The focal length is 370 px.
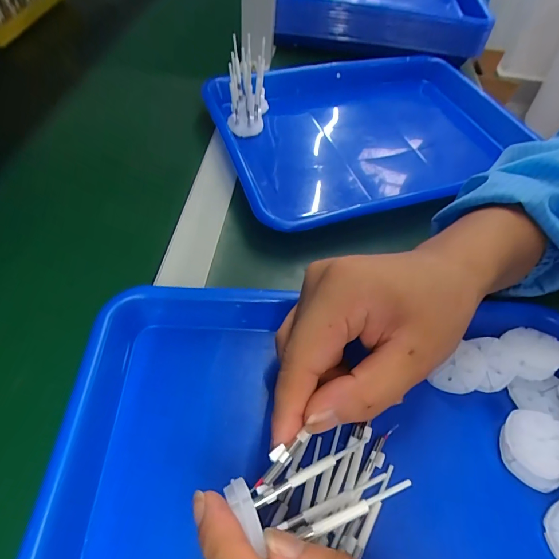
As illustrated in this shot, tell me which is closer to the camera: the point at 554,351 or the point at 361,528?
the point at 361,528

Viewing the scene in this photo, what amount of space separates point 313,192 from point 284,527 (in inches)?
10.96

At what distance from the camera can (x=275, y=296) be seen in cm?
25.9

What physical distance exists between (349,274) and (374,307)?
0.75 inches

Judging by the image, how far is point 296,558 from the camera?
13.2 cm

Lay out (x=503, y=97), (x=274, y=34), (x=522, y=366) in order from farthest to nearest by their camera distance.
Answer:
(x=503, y=97), (x=274, y=34), (x=522, y=366)

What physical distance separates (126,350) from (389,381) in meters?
0.174

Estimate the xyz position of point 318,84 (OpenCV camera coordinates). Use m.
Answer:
(0.049, -0.245, 0.469)

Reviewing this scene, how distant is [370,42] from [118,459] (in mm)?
579

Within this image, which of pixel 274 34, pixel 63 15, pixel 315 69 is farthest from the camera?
pixel 63 15

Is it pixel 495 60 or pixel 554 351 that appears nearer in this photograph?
pixel 554 351

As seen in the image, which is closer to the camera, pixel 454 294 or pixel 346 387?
pixel 346 387

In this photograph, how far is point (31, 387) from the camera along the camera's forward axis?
73.8cm

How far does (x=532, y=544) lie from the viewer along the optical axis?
0.714 feet

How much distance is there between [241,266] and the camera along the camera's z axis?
1.026ft

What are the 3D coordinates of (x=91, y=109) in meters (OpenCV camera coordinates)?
(-0.304, -0.276, 0.605)

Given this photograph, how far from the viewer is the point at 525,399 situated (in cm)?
24.7

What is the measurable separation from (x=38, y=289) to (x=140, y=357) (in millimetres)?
630

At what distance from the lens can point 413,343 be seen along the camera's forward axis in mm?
176

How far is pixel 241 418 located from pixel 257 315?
6.8cm

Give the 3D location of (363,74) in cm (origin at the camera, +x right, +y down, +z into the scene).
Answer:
(10.8, -26.2, 47.8)

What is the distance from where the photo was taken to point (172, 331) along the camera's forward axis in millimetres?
265

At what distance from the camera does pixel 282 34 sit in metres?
0.509
